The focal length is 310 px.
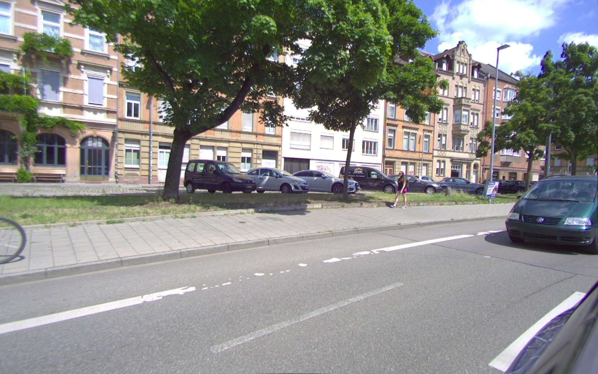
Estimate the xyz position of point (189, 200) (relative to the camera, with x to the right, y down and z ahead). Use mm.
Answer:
(-3556, 560, 10388)

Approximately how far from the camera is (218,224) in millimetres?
8101

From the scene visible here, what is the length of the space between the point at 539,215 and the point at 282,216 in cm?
664

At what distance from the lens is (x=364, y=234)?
336 inches

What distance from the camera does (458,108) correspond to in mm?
42966

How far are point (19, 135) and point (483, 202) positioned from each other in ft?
95.4

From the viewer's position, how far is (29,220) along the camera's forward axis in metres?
7.16

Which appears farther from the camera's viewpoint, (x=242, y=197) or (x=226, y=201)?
(x=242, y=197)

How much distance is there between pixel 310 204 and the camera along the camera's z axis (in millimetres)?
11935

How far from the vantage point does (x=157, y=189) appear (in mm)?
10501

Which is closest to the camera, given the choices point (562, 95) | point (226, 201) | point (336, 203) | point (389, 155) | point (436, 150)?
point (226, 201)

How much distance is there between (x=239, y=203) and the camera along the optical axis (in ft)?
35.7

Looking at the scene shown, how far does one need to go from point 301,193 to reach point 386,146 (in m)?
24.9

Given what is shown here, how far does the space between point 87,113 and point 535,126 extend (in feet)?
103

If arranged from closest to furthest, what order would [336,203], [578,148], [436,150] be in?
[336,203], [578,148], [436,150]

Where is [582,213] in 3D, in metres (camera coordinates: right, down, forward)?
(6.25, 0.63, 6.71)

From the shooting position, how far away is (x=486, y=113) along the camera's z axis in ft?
150

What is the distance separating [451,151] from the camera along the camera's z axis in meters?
43.1

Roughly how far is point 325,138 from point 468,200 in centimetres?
1800

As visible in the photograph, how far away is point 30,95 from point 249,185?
17.1 metres

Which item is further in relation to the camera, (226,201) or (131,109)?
(131,109)

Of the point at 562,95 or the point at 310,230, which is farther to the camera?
the point at 562,95

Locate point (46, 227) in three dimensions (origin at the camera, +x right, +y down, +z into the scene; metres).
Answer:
(-5.52, 0.94, 6.86)
